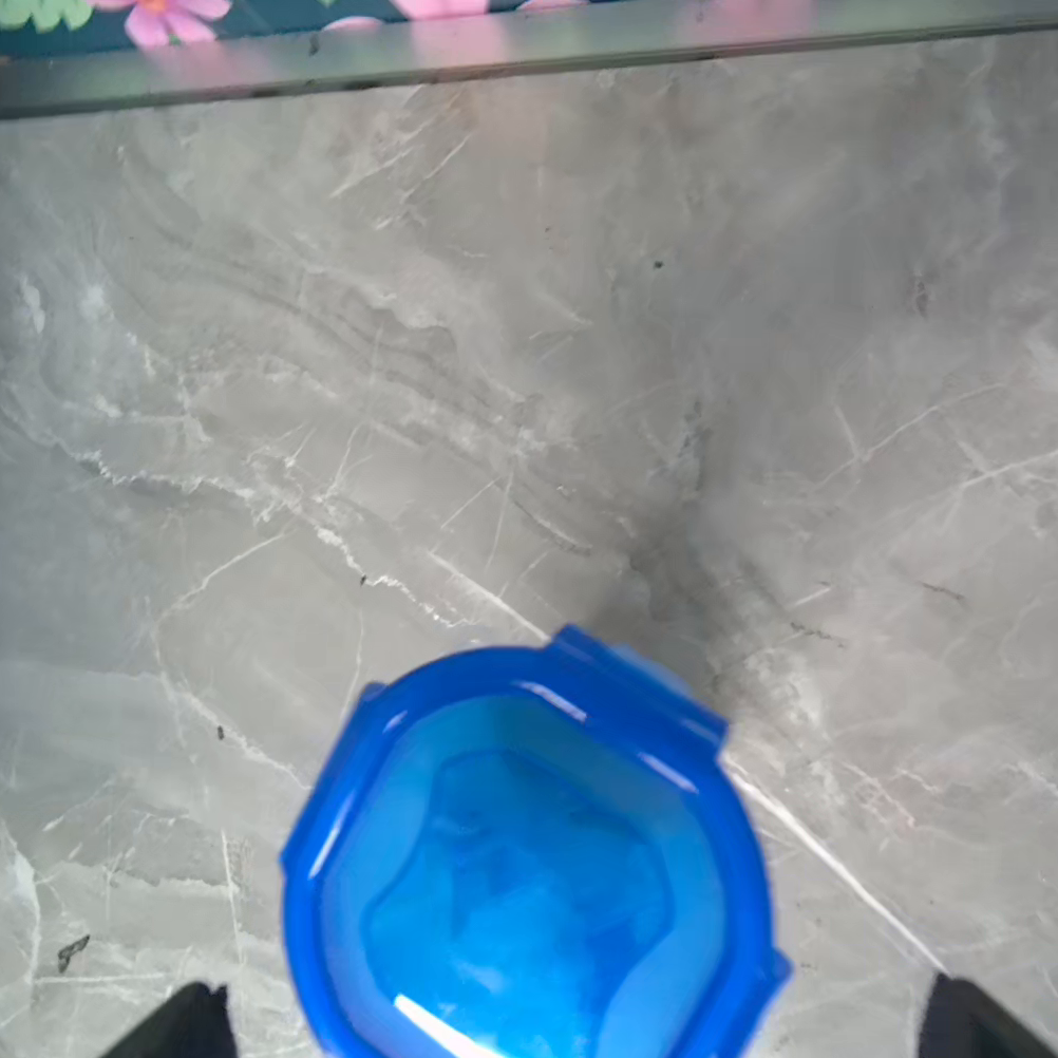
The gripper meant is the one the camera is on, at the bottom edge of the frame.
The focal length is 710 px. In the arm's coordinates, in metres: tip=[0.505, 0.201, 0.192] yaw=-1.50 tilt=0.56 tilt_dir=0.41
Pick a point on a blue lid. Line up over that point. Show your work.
Blue lid: pixel (536, 961)
Where the gripper would land: (591, 948)
Offset right in the picture ≈ -0.009 m
Offset up in the picture ≈ -0.002 m
Picture right, in the arm's axes = (cos(yaw), sin(yaw)) = (cos(-1.50), sin(-1.50)) = (0.071, -0.997)
Picture up, in the arm's axes = (-sin(yaw), cos(yaw)) = (0.997, 0.071)
Move = offset right × picture right + offset up × picture up = -0.009 × (0.071, -0.997) + (-0.002) × (0.997, 0.071) = (-0.003, 0.009) m
New position = tip + move = (0.505, 0.201) + (-0.003, 0.009) = (0.502, 0.210) m
Length of the move = √((-0.003)² + 0.009²) = 0.009 m
Already lined up (within 0.02 m)? 0.009 < 0.02, so yes
